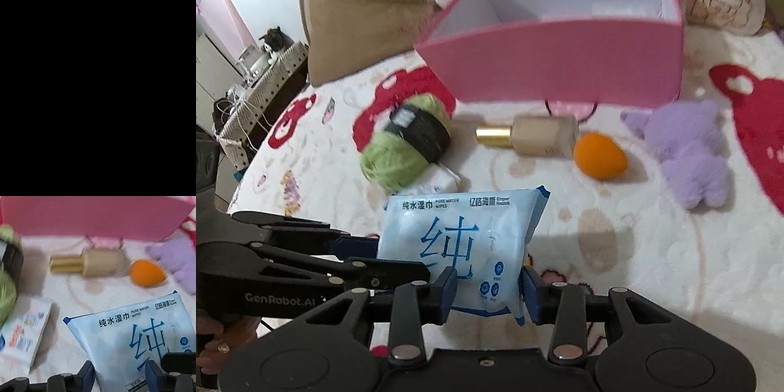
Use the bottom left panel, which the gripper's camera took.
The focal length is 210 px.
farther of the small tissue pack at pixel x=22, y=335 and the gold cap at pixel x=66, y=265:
gold cap
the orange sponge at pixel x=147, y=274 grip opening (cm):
5.4
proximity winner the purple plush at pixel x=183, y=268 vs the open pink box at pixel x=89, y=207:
open pink box
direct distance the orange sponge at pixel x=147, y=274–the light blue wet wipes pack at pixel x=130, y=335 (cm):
15.3
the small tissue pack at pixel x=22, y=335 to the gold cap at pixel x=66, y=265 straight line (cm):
11.3
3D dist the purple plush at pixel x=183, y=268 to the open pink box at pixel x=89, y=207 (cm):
17.5
